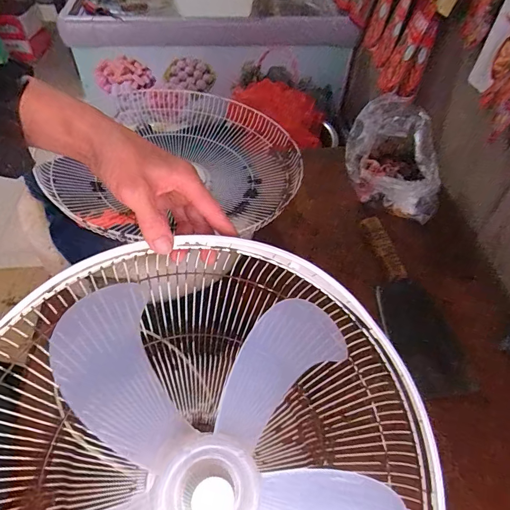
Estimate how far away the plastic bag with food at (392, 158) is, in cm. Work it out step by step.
Edges: (392, 93), (393, 214)
Real size ≈ 26.1 cm
Size in the image = √((393 − 392)² + (214 − 93)²) = 121 px
Focal length ≈ 390 px
Depth = focal length × real size / size in the image = 390 × 26.1 / 121 = 84.1 cm
